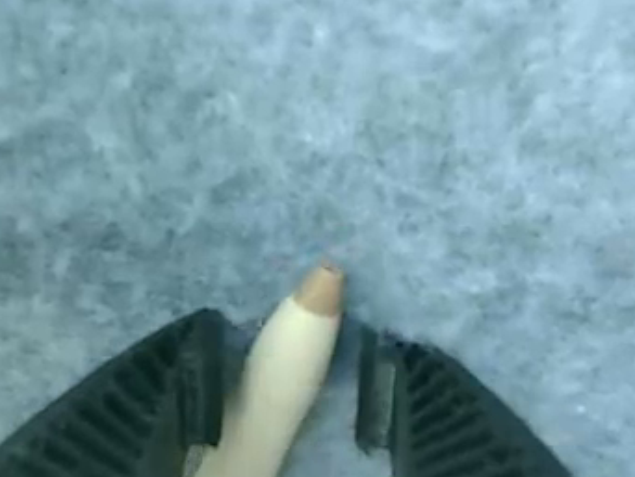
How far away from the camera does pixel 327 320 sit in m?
0.114

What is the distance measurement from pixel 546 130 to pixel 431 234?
20 mm

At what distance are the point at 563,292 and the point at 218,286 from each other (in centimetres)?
4.7

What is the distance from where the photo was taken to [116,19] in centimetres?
10.2

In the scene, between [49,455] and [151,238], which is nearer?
[49,455]

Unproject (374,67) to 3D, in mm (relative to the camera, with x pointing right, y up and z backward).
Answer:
(7, 21, -103)

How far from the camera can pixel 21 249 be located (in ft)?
0.384

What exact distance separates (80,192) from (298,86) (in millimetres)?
33

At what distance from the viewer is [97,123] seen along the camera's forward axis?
0.108m

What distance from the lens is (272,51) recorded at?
103mm

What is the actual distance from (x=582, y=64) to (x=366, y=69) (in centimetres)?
2.6

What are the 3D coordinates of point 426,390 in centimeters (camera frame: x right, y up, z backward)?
(1.4, -1.9, -10.8)

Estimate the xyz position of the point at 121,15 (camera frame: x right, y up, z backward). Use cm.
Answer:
(-2.4, 2.8, -10.2)

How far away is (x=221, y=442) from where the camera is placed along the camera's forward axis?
0.394ft

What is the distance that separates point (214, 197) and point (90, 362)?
33 millimetres

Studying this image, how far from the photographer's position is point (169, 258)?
11.6 centimetres

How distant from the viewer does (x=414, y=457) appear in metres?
0.097

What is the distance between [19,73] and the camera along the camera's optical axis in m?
0.106

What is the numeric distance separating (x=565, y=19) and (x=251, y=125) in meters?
0.040
